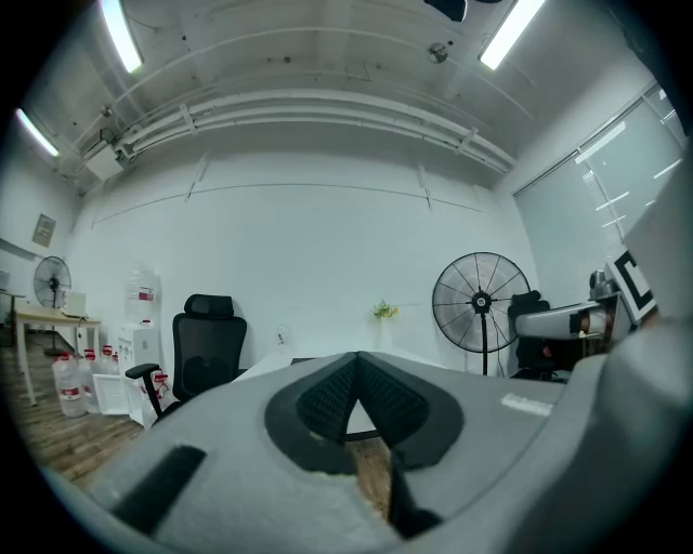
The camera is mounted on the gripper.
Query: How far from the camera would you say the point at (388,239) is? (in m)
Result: 1.327 m from the camera.
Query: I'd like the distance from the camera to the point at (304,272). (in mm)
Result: 1163 mm from the camera.
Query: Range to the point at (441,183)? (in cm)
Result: It's roughly 162.9 cm from the lens.
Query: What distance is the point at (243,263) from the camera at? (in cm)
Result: Roughly 110.2 cm.
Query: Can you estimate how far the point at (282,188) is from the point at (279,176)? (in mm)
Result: Roughly 158 mm.
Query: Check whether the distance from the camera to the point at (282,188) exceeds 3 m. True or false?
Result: False
